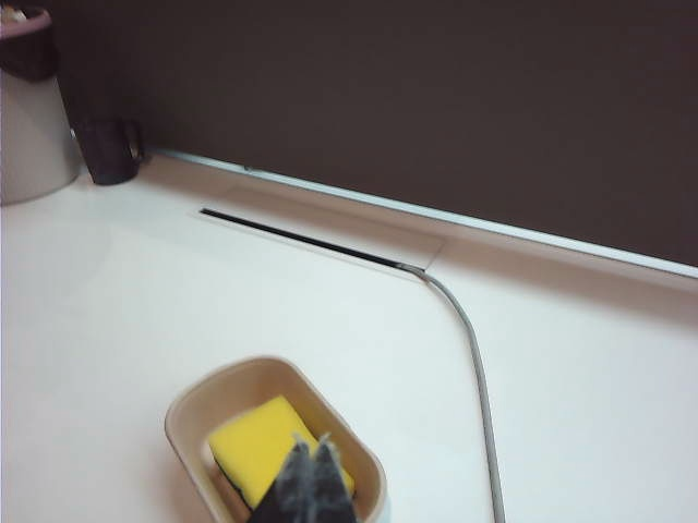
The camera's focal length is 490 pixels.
Which one's nearer, point (117,89) or point (169,233)? point (169,233)
Distance of point (550,198) from the lens? 24 in
Quick one: depth of point (284,335)? 21 in
Looking at this photo, is point (144,233) farther from the camera than point (529,206)? yes
Determine whether point (635,93) is located at a distance greater than 10 in from the camera. yes
Point (284,335) and point (550,198): distance? 14 in
How far do you reckon point (144,233) is from point (635,93)? 25 in
So how far is point (529,206) from point (117,89)? 29 in
